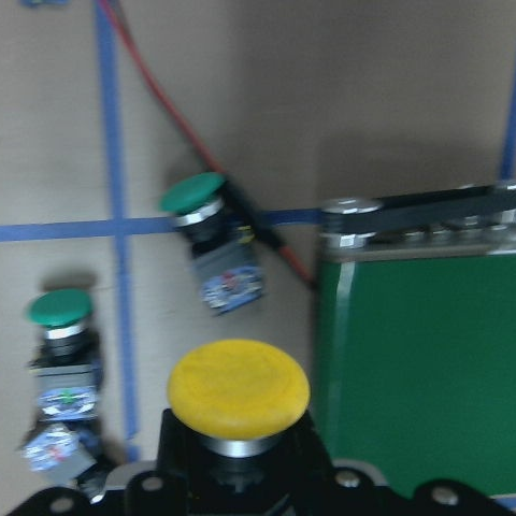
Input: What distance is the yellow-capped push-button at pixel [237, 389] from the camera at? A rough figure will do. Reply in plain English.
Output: The range from the camera to the yellow-capped push-button at pixel [237, 389] is 5 in.
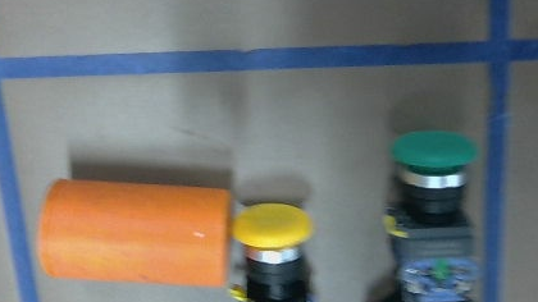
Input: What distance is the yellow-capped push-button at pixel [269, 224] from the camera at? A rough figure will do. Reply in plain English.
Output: The range from the camera to the yellow-capped push-button at pixel [269, 224] is 11 in.
